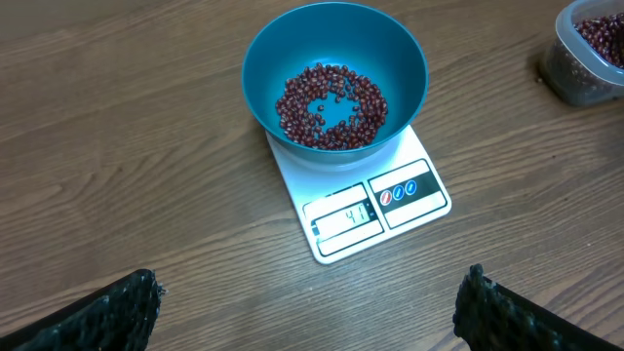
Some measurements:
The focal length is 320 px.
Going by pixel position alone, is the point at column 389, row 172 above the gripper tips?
yes
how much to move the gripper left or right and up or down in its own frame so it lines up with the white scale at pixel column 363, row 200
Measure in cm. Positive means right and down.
[+5.1, +9.2]
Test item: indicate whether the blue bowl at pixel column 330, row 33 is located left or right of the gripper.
right
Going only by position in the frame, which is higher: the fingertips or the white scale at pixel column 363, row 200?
the white scale at pixel column 363, row 200
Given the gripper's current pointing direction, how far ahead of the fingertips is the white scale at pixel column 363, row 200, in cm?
20.9
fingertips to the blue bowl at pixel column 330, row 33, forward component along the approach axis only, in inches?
11.8
